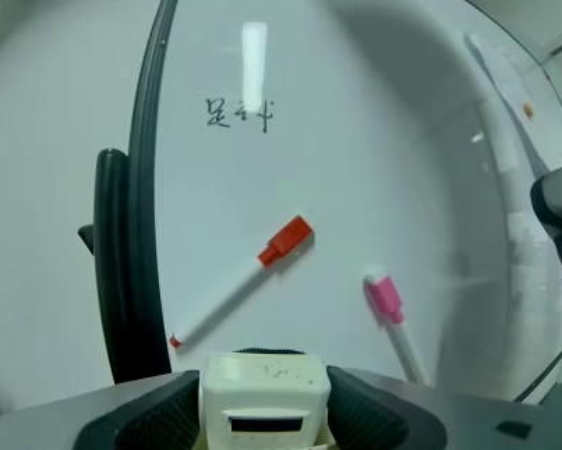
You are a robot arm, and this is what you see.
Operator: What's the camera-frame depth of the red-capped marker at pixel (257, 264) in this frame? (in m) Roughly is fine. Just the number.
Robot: 0.12
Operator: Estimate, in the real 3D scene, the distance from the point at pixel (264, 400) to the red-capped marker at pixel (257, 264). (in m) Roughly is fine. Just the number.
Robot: 0.08
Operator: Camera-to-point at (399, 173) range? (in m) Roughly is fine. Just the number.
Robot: 0.16
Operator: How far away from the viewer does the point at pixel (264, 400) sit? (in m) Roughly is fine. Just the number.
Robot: 0.06
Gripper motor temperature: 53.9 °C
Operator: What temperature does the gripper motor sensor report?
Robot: The gripper motor temperature is 53.9 °C.
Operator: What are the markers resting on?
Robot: A white, glossy board
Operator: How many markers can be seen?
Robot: Two
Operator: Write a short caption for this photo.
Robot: Markers lying on a whiteboard
